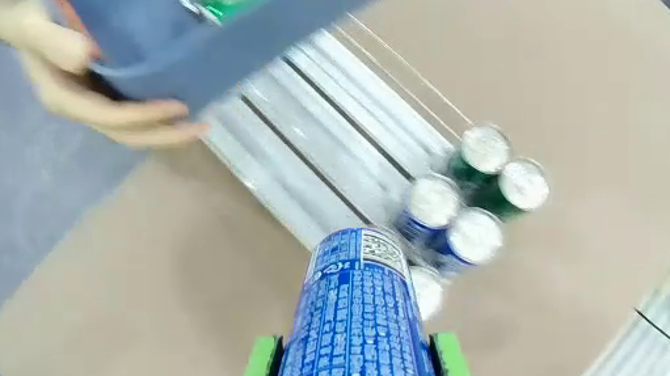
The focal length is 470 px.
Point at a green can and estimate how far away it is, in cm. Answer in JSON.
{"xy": [518, 193], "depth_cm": 43.6}
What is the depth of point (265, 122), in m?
0.588
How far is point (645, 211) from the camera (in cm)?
58.8
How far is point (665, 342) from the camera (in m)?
0.683
